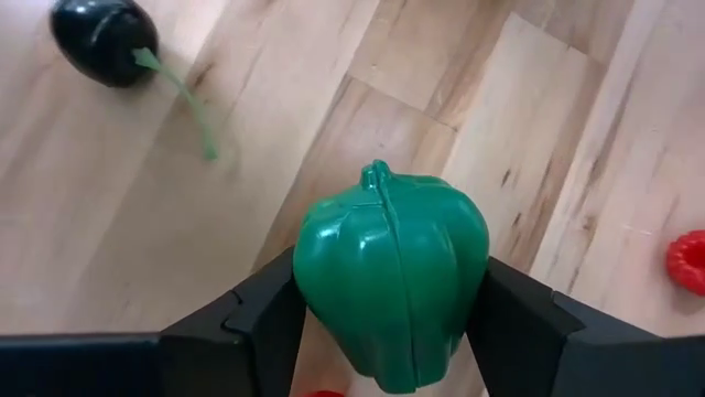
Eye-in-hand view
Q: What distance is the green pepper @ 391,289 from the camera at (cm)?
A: Roughly 7.4 cm.
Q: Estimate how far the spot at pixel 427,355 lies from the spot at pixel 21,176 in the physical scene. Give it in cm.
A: Best guess: 12.4 cm.
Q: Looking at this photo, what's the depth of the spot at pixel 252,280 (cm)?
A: 7.9 cm.
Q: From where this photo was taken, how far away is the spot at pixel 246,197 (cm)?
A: Roughly 11.3 cm.
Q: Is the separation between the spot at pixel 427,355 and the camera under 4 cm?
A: no
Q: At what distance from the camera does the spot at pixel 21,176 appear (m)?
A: 0.103 m.
